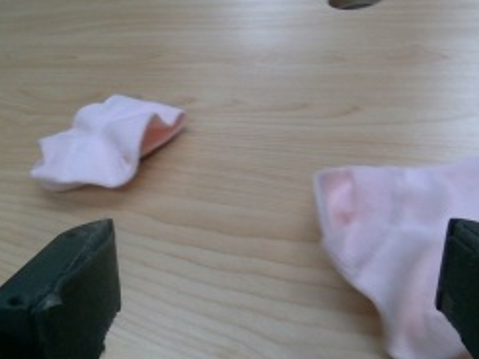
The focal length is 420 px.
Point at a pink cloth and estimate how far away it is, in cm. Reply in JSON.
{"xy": [123, 127], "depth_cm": 25.6}
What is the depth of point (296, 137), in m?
0.257
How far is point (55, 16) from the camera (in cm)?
49.6
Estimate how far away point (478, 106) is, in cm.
23.9
